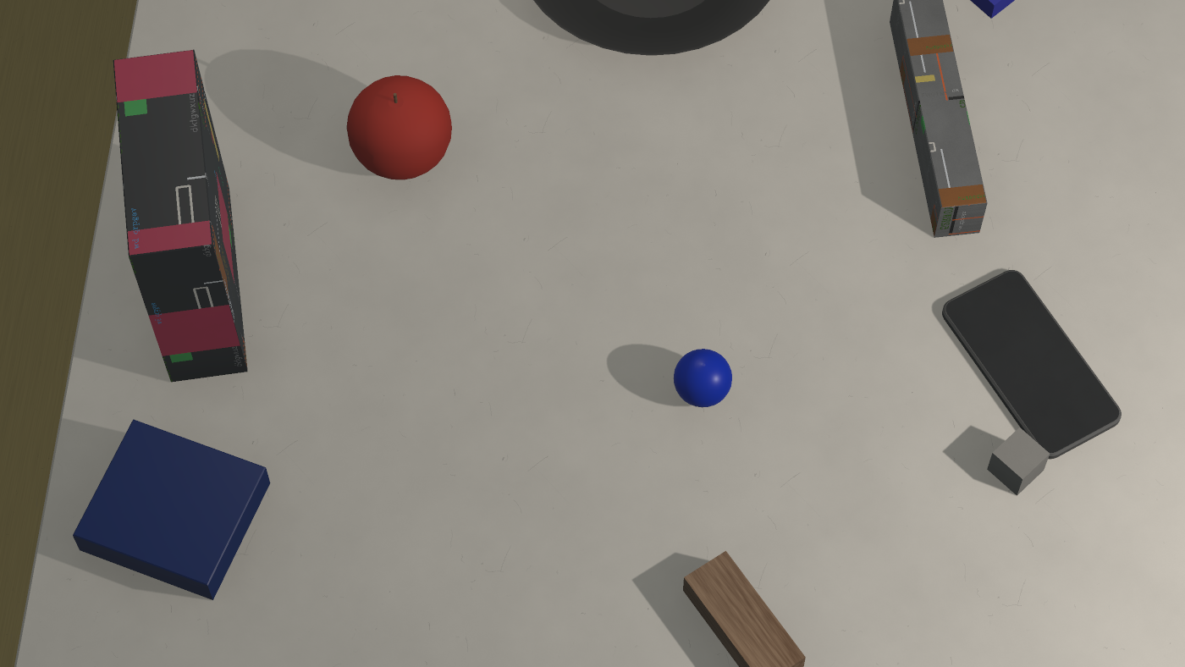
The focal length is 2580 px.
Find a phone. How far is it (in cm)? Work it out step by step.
Pixel: (1031, 363)
Opposite edges: (975, 287), (1086, 440)
Size in pixels = √((1086 - 975)² + (440 - 287)²) = 189 px
Real size ≈ 14.4 cm
Depth = focal length × real size / size in pixels = 2580 × 14.4 / 189 = 196.6 cm
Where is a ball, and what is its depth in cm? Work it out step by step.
Pixel: (702, 377)
Opposite edges: (674, 377), (731, 377)
Size in pixels = 731 - 674 = 57 px
Real size ≈ 4.2 cm
Depth = focal length × real size / size in pixels = 2580 × 4.2 / 57 = 190.1 cm
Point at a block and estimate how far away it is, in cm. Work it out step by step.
Pixel: (1018, 461)
Opposite edges: (1000, 481), (1035, 441)
Size in pixels = √((1035 - 1000)² + (481 - 441)²) = 53 px
Real size ≈ 3.8 cm
Depth = focal length × real size / size in pixels = 2580 × 3.8 / 53 = 185.0 cm
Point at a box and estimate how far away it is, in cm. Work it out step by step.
Pixel: (938, 117)
Opposite edges: (910, 121), (967, 110)
Size in pixels = √((967 - 910)² + (121 - 110)²) = 58 px
Real size ≈ 4.6 cm
Depth = focal length × real size / size in pixels = 2580 × 4.6 / 58 = 204.6 cm
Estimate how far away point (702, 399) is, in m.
1.866
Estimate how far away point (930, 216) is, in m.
1.962
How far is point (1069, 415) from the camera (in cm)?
188.0
